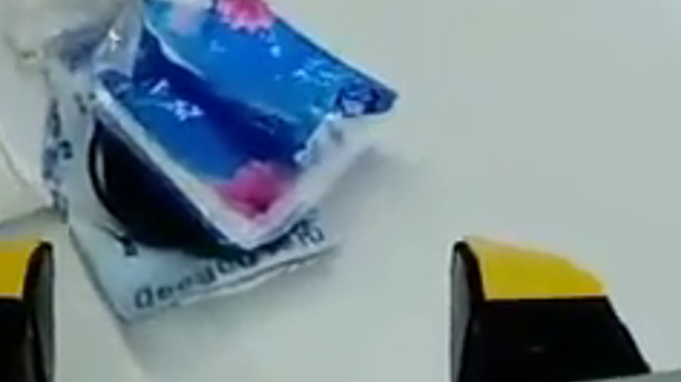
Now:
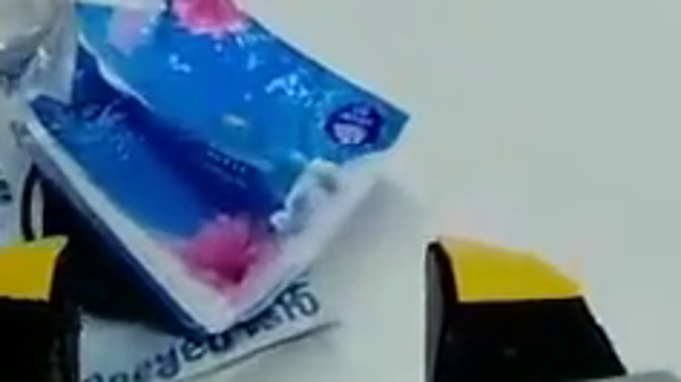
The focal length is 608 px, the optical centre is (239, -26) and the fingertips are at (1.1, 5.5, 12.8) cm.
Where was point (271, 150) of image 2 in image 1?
[295, 108]
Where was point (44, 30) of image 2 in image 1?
[106, 19]
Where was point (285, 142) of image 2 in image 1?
[305, 104]
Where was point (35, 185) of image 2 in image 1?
[99, 141]
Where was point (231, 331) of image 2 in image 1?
[256, 250]
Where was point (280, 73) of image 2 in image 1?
[303, 62]
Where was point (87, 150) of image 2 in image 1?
[147, 112]
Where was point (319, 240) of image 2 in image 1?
[327, 181]
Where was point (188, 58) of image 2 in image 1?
[225, 44]
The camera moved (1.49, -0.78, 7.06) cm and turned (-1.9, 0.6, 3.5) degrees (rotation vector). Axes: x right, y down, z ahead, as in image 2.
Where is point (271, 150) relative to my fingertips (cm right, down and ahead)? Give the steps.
In image 1: (295, 108)
Lens distortion: small
With the camera's turn undone = (295, 108) rotated by (1.9, -0.6, -3.5) degrees = (296, 83)
Parallax in y = 83 - 150 = -67 px
Pixels from centre = 83 - (-26) = 109 px
Depth = (focal length × move down - pixels from centre × move ahead) / parallax = (608 × (-0.78) - 109 × 7.06) / (-67) = (-474.24 - 769.54) / (-67) = -1243.78 / (-67) = 18.6 cm
Right of the camera ≈ 1.0 cm
Down from the camera ≈ 5.6 cm
Offset = (right, down, depth) - fingertips = (1.0, 5.6, 18.6) - (1.1, 5.5, 12.8) = (-0.1, 0.1, 5.8) cm
Between the fingers? no
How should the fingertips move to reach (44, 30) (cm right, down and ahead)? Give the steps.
In image 1: (106, 19)
Lens distortion: small
With the camera's turn undone = (106, 19) rotated by (1.9, -0.6, -3.5) degrees = (102, 7)
Parallax in x = 102 - 44 = 58 px
Pixels from centre = 102 - 239 = -137 px
Depth = (focal length × move right - pixels from centre × move ahead) / parallax = (608 × 1.49 - (-137) × 7.06) / 58 = (905.92 - (-967.22)) / 58 = 1873.14 / 58 = 32.3 cm
Right of the camera ≈ -10.7 cm
Down from the camera ≈ 3.1 cm
Offset = (right, down, depth) - fingertips = (-10.7, 3.1, 32.3) - (1.1, 5.5, 12.8) = (-11.8, -2.4, 19.5) cm
Between the fingers? no
